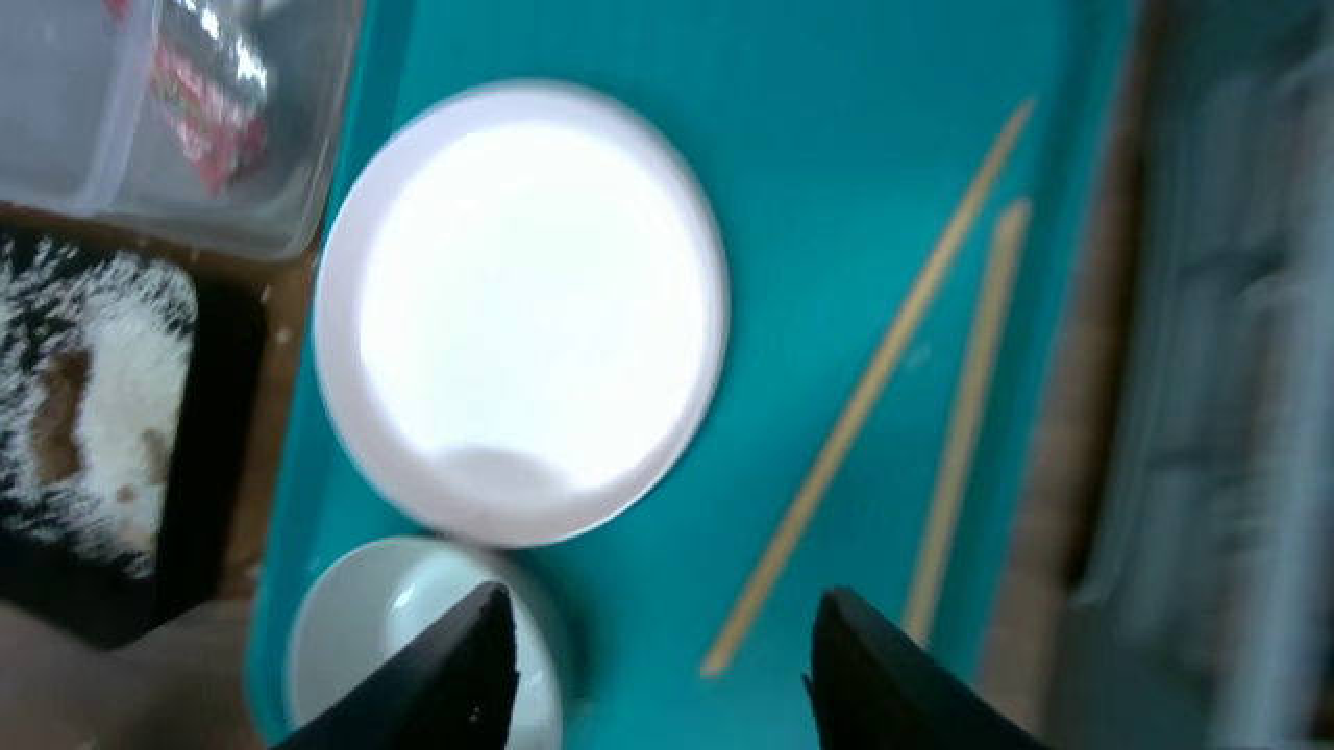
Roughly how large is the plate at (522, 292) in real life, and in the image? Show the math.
Real size ≈ 18.5 cm
Edge pixels: (457, 532), (588, 91)
Size in pixels = √((588 − 457)² + (532 − 91)²) = 460 px
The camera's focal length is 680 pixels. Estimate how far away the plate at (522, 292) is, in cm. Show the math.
Depth = focal length × real size ÷ size in pixels = 680 × 18.5 ÷ 460 = 27.3 cm
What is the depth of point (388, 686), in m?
0.065
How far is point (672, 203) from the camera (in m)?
0.251
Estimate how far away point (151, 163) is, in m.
0.241
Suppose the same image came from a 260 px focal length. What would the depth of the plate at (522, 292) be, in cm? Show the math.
Depth = focal length × real size ÷ size in pixels = 260 × 18.5 ÷ 460 = 10.5 cm
